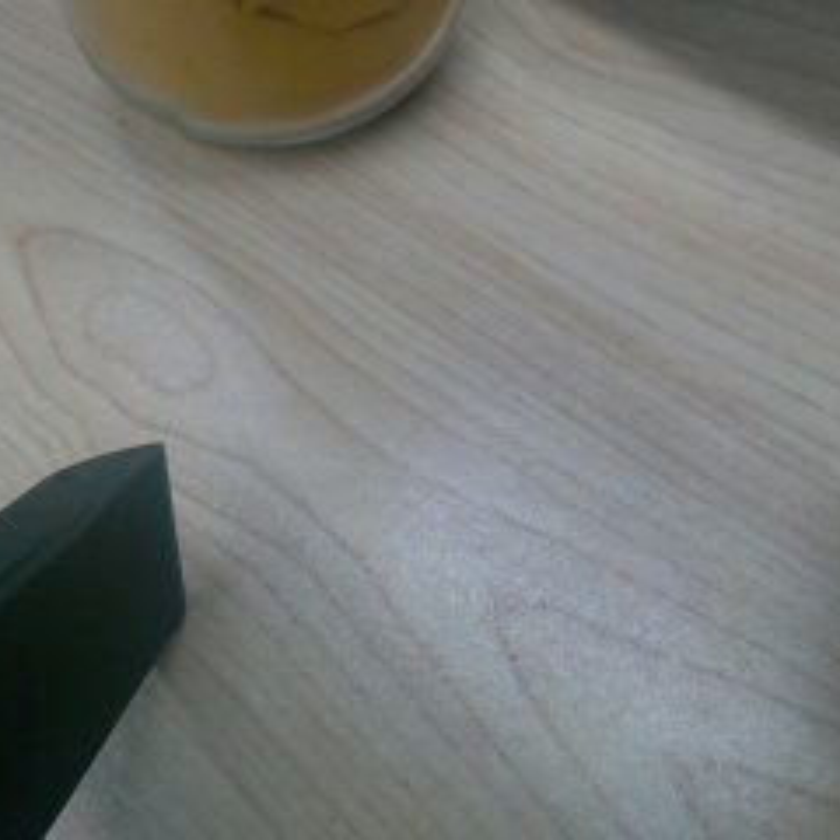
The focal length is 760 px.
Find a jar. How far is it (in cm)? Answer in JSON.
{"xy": [260, 71], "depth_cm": 10.8}
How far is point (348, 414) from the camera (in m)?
0.104
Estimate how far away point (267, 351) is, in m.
0.109
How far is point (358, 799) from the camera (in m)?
0.083
